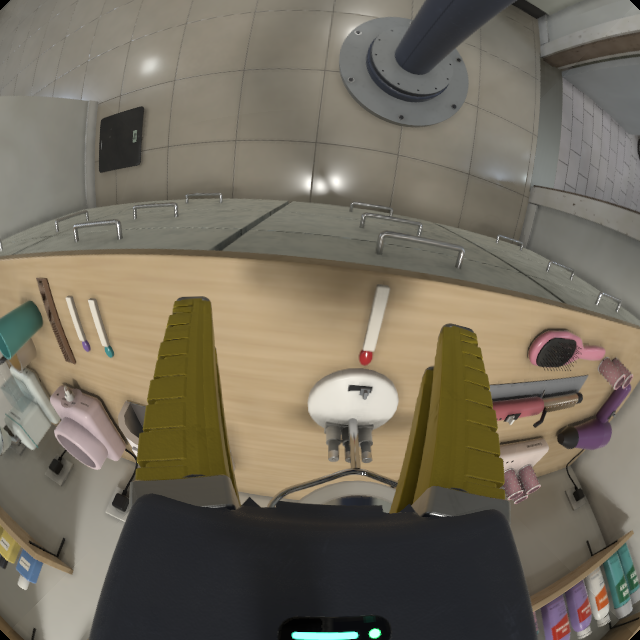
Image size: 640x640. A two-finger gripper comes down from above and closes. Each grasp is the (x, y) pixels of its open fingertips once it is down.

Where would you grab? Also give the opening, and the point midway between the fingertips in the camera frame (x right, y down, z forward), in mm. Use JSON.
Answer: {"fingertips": [[350, 323], [392, 332]], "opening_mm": 49, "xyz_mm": [58, 9, 292]}

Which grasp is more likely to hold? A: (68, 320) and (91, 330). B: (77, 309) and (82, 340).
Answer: A

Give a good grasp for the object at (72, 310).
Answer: [[68, 315], [88, 327]]

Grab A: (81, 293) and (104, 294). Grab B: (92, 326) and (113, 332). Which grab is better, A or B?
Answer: B

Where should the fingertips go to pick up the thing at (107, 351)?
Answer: [[91, 325], [113, 329]]

